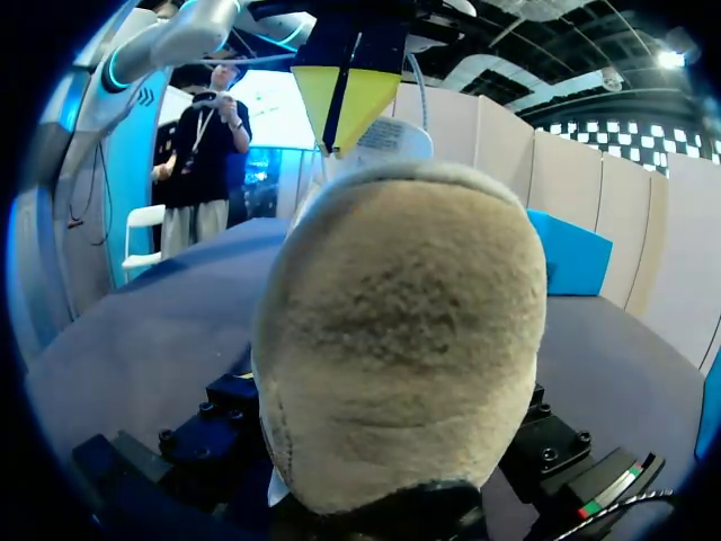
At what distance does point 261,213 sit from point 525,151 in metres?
2.522

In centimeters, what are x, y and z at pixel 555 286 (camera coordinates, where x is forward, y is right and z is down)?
(35.5, 33.9, 1.8)

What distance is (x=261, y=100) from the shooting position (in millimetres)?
1223

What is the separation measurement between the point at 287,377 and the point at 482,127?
204.9 centimetres

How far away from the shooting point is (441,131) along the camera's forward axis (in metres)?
1.560

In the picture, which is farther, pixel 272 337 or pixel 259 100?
pixel 259 100

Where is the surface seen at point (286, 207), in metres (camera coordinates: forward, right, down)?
(1.882, -0.775, -0.599)

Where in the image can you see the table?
[135,338]

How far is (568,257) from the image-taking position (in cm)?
33.7

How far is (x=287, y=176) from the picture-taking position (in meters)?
1.797

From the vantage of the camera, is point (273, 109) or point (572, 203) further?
point (572, 203)

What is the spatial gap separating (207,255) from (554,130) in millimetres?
6756

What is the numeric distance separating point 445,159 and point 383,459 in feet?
6.324

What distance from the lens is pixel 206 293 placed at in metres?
0.225

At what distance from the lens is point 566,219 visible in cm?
160.4

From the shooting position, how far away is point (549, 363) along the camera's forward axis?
17.4 cm

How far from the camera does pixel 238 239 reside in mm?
470

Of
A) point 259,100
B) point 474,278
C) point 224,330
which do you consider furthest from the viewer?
point 259,100
